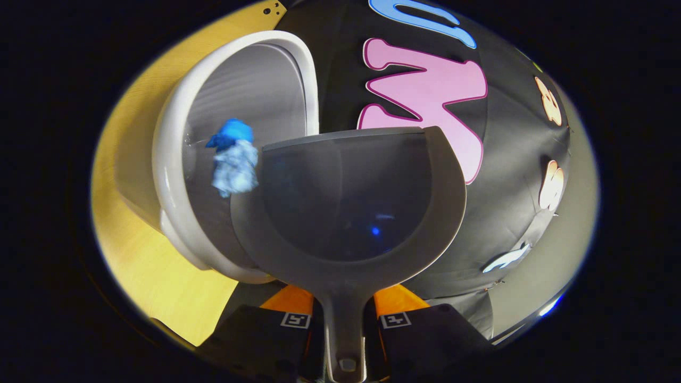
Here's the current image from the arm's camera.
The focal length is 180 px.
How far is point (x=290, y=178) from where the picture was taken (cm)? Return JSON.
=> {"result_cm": 16.7}
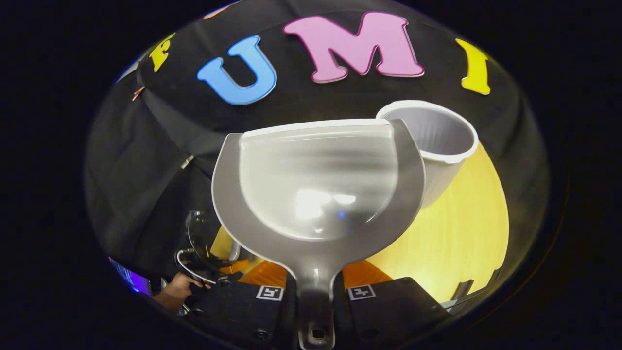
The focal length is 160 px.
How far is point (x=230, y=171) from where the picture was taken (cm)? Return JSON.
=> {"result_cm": 15.4}
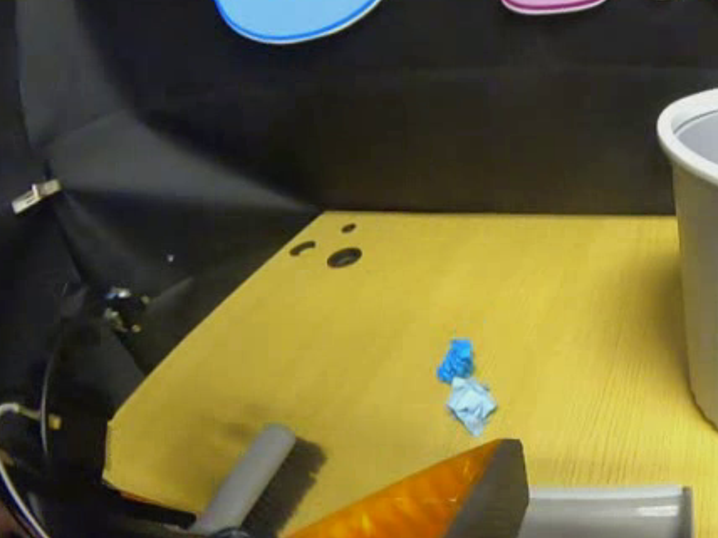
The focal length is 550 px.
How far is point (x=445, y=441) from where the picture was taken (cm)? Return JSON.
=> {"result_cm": 44.1}
